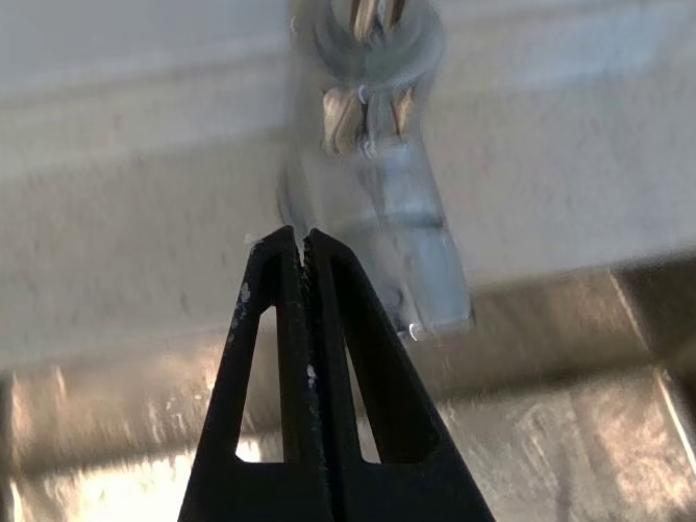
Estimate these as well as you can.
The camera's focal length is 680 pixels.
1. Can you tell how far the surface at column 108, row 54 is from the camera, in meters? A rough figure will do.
0.30 m
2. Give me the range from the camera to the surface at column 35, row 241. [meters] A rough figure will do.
0.30 m
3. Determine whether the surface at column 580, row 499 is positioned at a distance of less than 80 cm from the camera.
yep
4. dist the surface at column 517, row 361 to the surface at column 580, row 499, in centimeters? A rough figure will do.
12 cm
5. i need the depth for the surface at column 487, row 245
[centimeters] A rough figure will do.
31 cm
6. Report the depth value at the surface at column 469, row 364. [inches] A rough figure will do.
17 in
